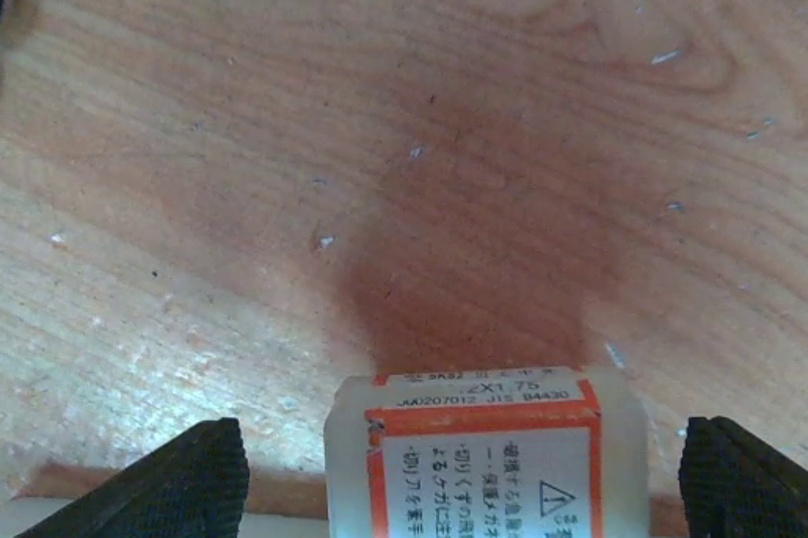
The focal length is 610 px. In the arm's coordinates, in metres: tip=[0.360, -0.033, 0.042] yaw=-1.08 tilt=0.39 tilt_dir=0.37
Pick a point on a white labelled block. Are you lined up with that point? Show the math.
White labelled block: at (479, 477)
Spot straight below the gripper: (462, 448)
Error right in the picture ≈ 0.003 m
Error up in the picture ≈ -0.001 m
Picture right, in the arm's axes = (cos(yaw), sin(yaw)) = (cos(-1.08), sin(-1.08)) = (0.471, -0.882)
Picture up, in the arm's axes = (-sin(yaw), cos(yaw)) = (0.882, 0.471)
Move = error right × picture right + error up × picture up = 0.003 × (0.471, -0.882) + (-0.001) × (0.882, 0.471) = (0.001, -0.003) m
Target = tip + move = (0.360, -0.033) + (0.001, -0.003) = (0.361, -0.036) m
Length of the move = √(0.001² + (-0.003)²) = 0.003 m
Lined up (within 0.02 m)? 0.003 < 0.02, so yes
